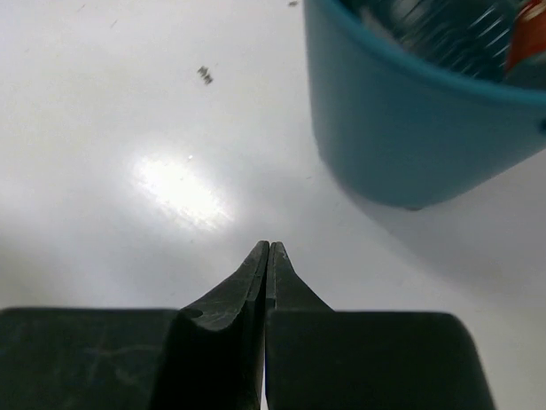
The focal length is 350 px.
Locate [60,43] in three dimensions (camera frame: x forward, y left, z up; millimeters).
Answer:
(515, 312, 237)

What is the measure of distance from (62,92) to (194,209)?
0.871 ft

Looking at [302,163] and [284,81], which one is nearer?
[302,163]

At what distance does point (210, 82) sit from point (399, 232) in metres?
0.314

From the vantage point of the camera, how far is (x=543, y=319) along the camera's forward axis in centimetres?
35.9

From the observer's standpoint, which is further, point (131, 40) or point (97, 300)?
point (131, 40)

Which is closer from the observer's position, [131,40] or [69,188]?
[69,188]

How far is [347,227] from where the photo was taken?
1.330 feet

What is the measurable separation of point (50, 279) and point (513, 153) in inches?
18.87

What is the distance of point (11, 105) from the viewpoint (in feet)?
1.620

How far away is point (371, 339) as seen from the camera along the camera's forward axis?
0.031 m

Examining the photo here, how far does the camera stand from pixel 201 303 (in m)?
0.082

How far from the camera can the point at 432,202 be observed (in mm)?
354

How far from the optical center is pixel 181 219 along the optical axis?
426mm

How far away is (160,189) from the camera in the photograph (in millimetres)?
439

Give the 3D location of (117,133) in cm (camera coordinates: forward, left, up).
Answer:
(46.7, 20.7, 9.5)

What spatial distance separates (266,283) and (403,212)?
0.344m

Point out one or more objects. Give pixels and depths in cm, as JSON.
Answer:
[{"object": "bin", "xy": [417, 128], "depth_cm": 19.6}]
